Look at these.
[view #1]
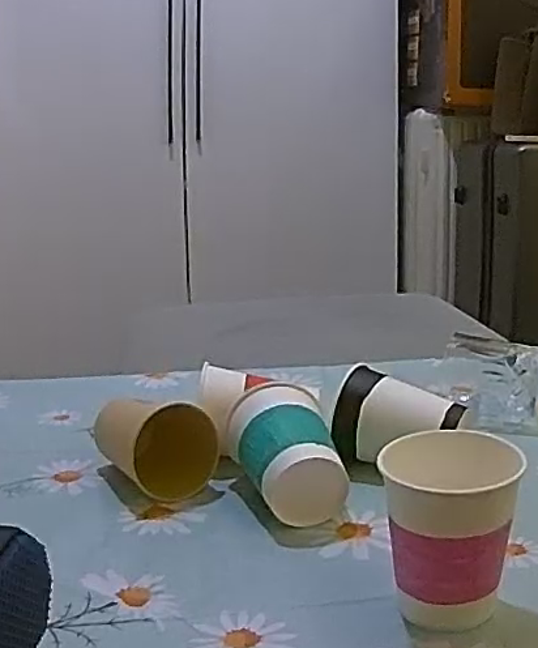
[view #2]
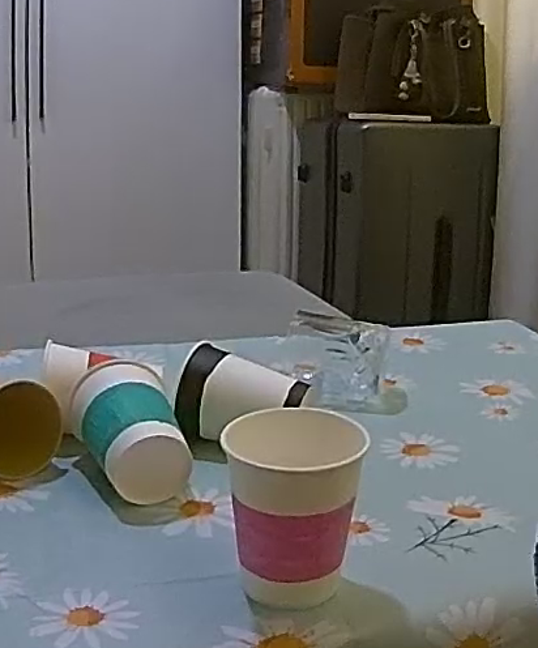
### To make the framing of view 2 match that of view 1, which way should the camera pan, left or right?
Left.

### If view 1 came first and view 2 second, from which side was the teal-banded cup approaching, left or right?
Right.

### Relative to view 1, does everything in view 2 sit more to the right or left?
Left.

